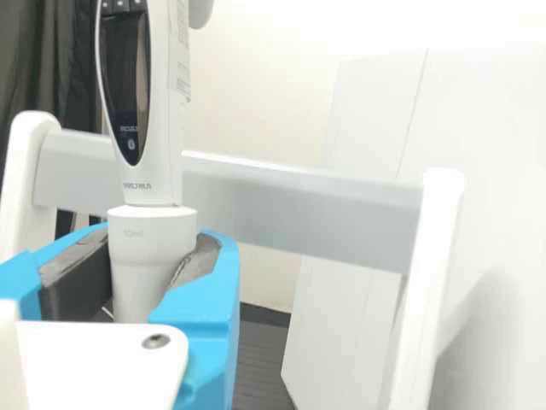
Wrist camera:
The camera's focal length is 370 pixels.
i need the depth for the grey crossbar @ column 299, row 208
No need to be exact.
0.23 meters
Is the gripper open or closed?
The gripper is closed around a white handheld device.
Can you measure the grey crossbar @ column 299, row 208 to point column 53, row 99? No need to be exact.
1.10 meters
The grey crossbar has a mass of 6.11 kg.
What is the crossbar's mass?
The crossbar's mass is 6.11 kg.
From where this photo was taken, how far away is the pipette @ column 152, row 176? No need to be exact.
0.11 meters
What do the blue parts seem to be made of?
Hard plastic
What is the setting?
It is a bright indoor space with white panels and a dark curtain at the left.
